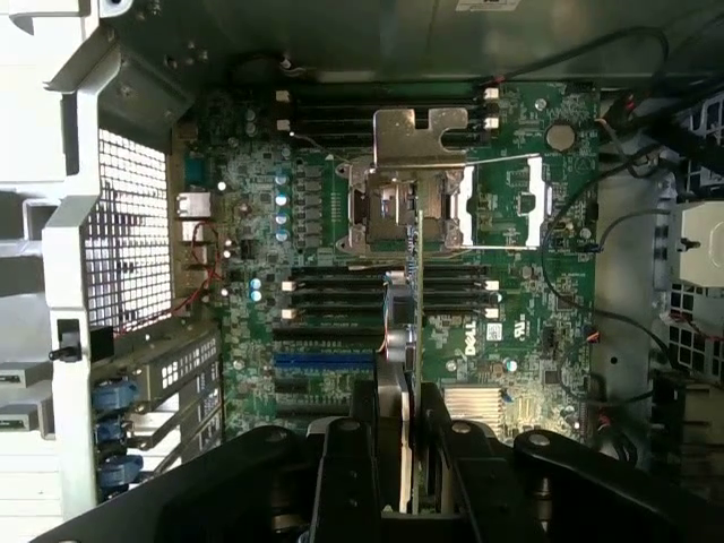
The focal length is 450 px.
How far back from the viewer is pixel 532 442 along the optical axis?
103mm

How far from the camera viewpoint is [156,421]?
0.810 feet

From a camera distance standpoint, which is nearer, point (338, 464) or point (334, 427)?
point (338, 464)

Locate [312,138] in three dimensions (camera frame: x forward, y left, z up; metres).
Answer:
(0.328, 0.036, 0.102)

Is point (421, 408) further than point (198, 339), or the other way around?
point (198, 339)

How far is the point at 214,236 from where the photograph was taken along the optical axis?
331 mm

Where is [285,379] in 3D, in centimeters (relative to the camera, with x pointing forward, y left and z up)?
(34.5, 5.9, -8.0)

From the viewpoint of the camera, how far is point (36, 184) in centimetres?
35.6

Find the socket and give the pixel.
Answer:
(401, 216)

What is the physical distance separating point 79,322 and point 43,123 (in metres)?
0.26

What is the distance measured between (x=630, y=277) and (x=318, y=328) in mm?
243

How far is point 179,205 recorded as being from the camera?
308mm

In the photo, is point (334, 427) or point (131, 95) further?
point (131, 95)

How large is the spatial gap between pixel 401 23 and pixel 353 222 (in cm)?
13.6

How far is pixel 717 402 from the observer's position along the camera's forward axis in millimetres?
262

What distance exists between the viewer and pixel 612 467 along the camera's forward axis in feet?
0.30

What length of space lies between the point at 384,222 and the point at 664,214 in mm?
211

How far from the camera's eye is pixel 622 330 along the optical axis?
34.4cm
